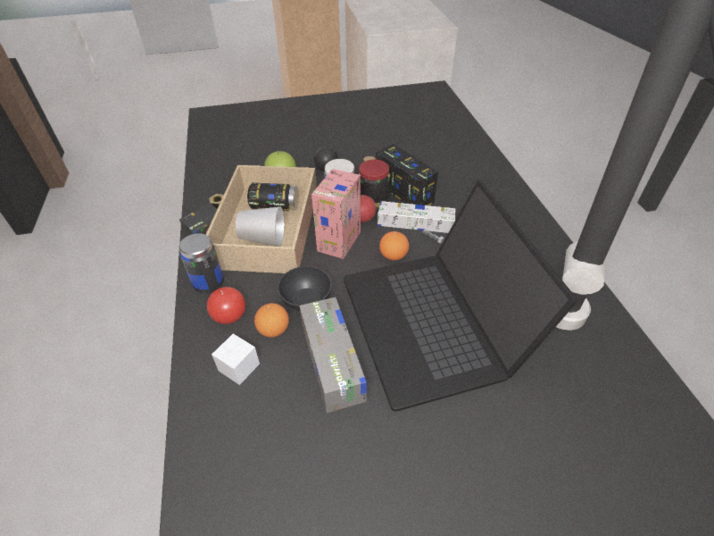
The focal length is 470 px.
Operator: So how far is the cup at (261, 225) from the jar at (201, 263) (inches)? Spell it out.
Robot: seven inches
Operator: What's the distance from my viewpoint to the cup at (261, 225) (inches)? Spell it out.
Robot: forty-one inches
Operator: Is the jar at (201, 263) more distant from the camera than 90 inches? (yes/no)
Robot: no
